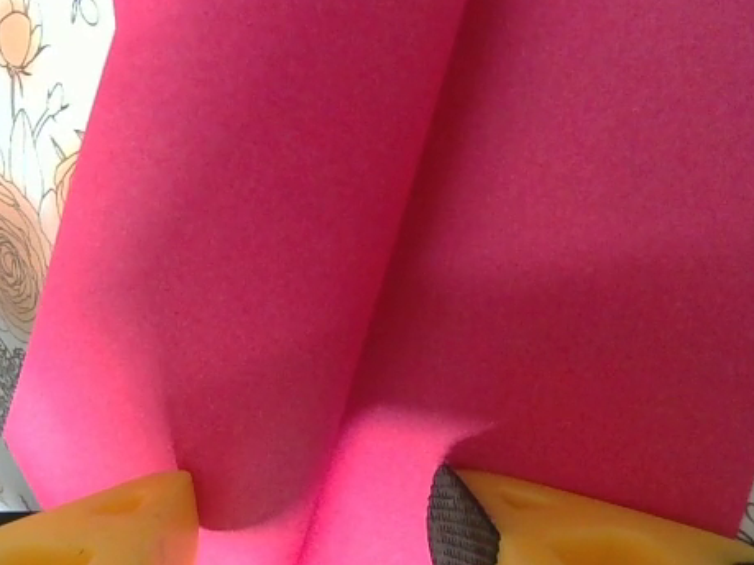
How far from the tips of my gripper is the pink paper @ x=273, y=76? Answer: 2.4 inches
